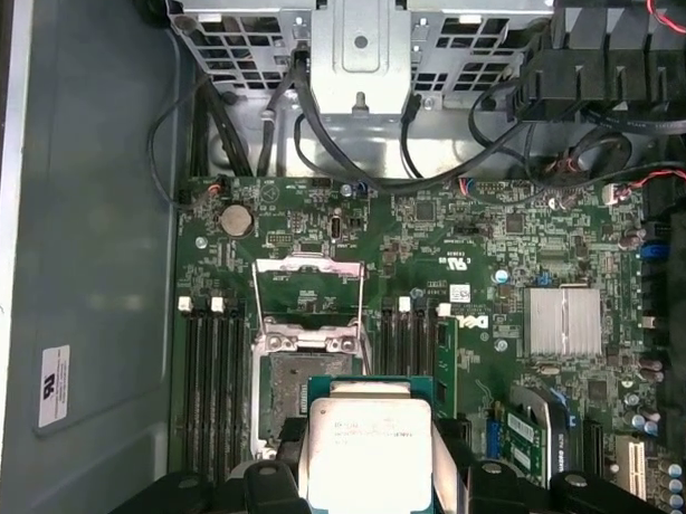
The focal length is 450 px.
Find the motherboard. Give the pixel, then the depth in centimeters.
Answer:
[493,247], 28.7 centimeters

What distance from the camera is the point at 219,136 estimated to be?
0.312m

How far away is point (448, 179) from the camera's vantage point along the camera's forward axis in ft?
0.928

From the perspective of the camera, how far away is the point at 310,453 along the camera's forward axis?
0.153 meters

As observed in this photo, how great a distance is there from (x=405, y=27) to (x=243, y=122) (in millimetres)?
144

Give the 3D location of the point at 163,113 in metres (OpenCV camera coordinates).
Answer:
(-0.111, -0.089, 0.274)

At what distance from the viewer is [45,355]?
0.171 meters

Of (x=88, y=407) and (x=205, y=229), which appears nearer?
(x=88, y=407)

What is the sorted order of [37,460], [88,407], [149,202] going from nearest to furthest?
[37,460] → [88,407] → [149,202]

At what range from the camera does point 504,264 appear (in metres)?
0.285

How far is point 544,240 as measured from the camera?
0.939 feet

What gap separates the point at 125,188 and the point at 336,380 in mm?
154

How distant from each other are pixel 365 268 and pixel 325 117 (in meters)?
0.105

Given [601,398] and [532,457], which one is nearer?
[532,457]

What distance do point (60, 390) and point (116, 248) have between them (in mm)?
72

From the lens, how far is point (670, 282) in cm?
25.5

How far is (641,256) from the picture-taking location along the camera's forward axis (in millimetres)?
283

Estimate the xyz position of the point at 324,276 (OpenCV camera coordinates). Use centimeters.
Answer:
(-1.2, 1.3, 28.8)
